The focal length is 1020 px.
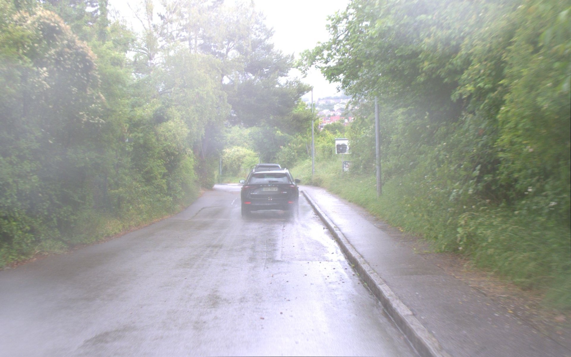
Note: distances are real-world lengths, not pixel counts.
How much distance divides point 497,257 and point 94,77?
28.7 feet

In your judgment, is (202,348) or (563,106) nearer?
(563,106)

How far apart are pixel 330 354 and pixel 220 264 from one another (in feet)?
23.7

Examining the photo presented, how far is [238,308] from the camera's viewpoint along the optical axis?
37.3 feet

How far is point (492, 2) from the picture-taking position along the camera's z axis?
11.2 metres

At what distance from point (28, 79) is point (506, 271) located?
761cm

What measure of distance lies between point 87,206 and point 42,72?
449cm

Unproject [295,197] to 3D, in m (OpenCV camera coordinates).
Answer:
(0.35, 0.64, 29.77)

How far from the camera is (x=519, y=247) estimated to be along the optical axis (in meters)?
11.2

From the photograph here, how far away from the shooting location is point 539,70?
28.8 ft

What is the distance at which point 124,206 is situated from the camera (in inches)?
963

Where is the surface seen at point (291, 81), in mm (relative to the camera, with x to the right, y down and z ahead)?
(459, -5398, 59181)

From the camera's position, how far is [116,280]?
13.9m

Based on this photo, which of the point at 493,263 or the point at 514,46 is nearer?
the point at 514,46

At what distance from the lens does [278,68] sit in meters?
60.8

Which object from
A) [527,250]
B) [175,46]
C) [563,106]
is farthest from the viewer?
[175,46]

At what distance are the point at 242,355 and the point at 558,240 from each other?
3.69 meters

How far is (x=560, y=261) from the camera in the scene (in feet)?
33.5

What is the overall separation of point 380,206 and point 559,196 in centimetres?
1695

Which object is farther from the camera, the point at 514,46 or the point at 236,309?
the point at 236,309

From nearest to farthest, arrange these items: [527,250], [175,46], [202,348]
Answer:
[202,348]
[527,250]
[175,46]

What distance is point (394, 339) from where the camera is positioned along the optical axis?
948 centimetres

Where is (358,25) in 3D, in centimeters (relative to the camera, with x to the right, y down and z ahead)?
(173, -343, 2355)
